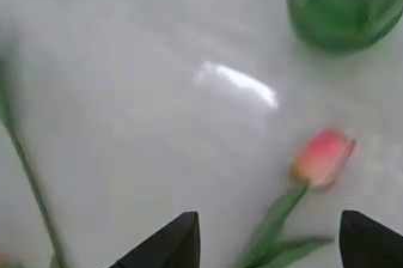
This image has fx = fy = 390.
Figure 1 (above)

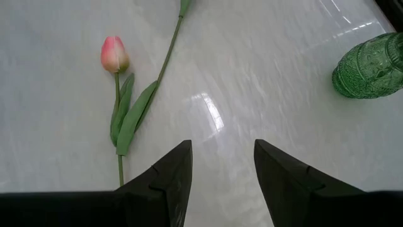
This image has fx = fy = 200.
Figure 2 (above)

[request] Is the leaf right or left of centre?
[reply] left
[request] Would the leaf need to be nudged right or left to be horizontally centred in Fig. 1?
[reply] left
